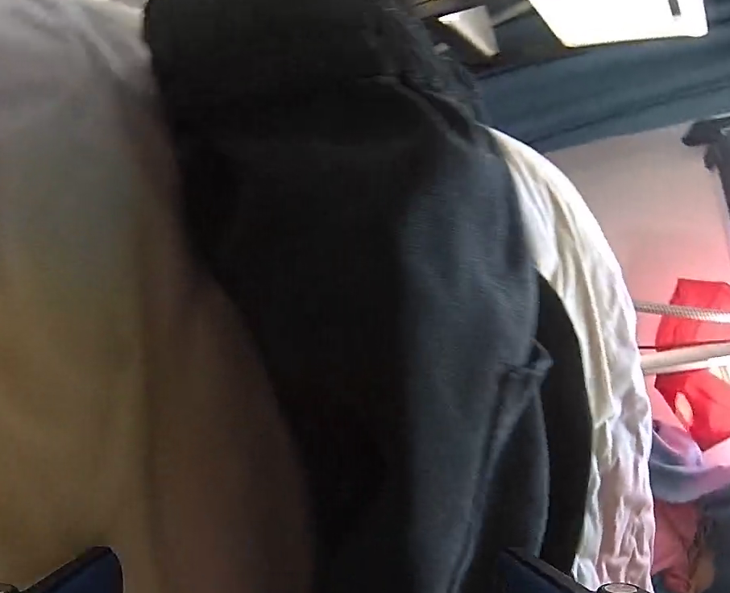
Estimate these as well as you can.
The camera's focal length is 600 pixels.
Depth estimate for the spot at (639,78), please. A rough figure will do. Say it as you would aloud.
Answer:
One hundred sixty-two centimetres
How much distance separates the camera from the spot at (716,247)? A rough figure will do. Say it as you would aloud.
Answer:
One hundred sixty-two centimetres
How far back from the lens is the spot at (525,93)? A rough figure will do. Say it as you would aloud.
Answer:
One hundred seventy-eight centimetres
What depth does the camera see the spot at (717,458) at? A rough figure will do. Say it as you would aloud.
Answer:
One hundred forty-three centimetres
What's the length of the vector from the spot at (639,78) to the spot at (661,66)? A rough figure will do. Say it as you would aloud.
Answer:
Nine centimetres
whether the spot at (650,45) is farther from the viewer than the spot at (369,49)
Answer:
Yes
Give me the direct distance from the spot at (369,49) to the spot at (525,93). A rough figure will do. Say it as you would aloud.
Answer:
One hundred seventy-seven centimetres
